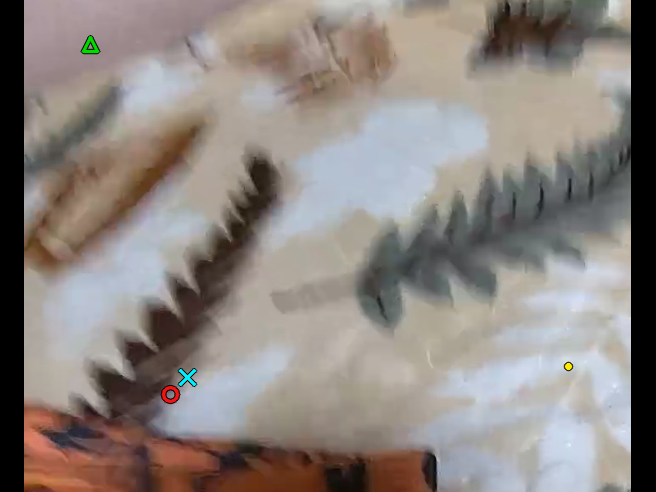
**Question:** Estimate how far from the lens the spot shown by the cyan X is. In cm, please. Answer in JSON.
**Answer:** {"value_cm": 19.6}

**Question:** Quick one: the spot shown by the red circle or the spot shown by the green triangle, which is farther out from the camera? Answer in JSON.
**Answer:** {"value": "spot shown by the green triangle"}

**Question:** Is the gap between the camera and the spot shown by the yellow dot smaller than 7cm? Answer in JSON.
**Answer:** {"value": false}

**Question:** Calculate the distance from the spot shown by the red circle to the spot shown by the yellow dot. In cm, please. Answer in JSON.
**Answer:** {"value_cm": 14.6}

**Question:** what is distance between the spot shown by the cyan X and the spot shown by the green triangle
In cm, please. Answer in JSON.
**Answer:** {"value_cm": 40.0}

